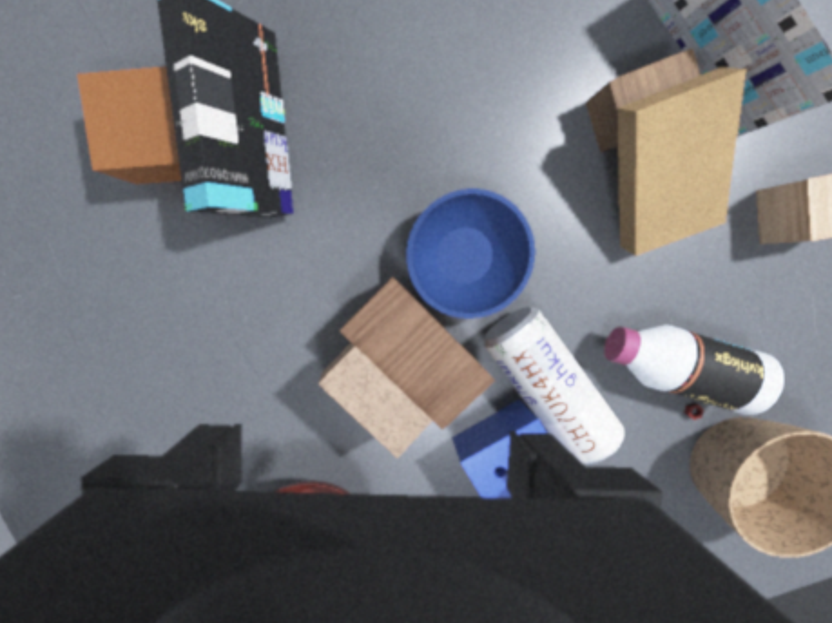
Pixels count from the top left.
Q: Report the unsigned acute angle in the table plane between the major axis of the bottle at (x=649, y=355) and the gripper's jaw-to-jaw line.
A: About 14°.
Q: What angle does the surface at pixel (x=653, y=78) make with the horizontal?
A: About 0°.
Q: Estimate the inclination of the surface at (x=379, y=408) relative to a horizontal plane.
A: About 11°.
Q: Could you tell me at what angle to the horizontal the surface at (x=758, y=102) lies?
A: About 90°.
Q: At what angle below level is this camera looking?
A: About 83°.
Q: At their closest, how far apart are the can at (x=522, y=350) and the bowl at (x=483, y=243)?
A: About 1.4 centimeters.
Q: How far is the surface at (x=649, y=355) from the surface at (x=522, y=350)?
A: About 10.4 centimeters.
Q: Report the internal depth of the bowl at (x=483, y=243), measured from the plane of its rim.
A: About 2.9 centimeters.
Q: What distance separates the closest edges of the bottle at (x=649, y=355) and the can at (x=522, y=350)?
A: About 2.3 centimeters.
